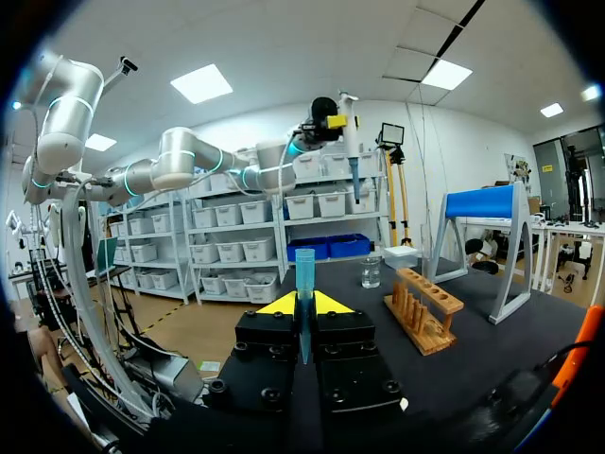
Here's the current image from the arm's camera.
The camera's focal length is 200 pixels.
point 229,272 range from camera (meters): 2.42
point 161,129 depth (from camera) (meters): 2.39
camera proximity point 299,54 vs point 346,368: point 346,368
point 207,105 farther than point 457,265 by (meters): 1.61
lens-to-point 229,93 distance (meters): 2.05
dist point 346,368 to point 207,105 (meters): 3.04
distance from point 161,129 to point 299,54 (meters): 2.49
